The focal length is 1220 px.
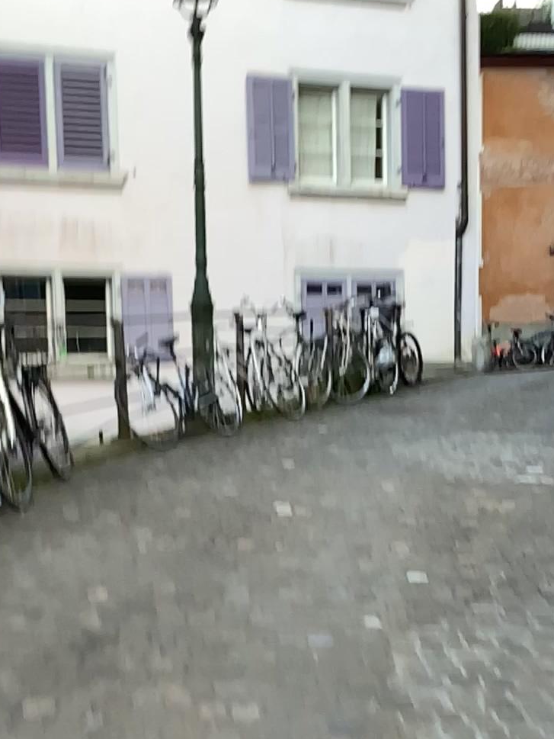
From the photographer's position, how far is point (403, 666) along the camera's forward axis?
3773 millimetres

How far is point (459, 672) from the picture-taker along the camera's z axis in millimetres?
3726

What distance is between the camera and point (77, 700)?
11.3 feet

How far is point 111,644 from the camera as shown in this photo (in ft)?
12.9

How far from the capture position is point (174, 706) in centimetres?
341

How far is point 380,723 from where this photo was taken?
3313mm
